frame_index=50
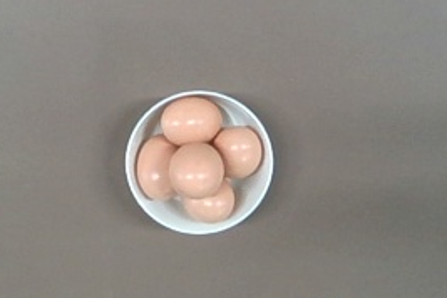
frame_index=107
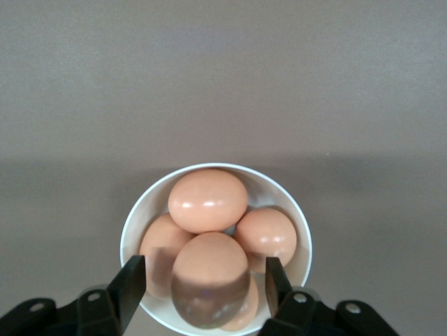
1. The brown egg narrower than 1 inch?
no
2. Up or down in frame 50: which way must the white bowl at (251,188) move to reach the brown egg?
up
